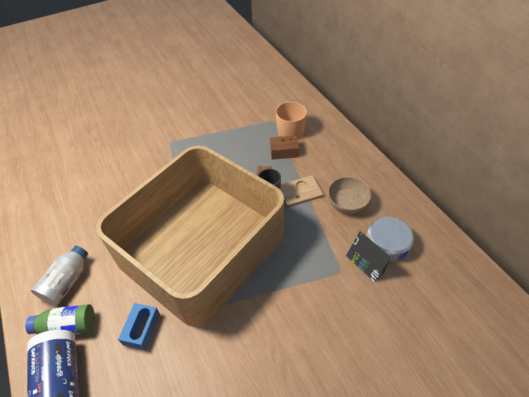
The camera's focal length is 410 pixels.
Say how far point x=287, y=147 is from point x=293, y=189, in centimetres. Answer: 11.1 cm.
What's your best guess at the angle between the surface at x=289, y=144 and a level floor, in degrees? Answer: 0 deg.
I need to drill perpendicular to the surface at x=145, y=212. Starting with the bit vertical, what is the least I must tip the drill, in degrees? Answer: 90 deg.
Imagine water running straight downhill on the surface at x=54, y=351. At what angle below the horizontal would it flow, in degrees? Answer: 26 deg.
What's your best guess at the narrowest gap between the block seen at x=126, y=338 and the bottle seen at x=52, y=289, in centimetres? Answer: 13.0 cm.
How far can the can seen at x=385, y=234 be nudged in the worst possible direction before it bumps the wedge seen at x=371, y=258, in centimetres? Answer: 1.4 cm.
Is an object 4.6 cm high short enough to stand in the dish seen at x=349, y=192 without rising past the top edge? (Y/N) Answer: N.
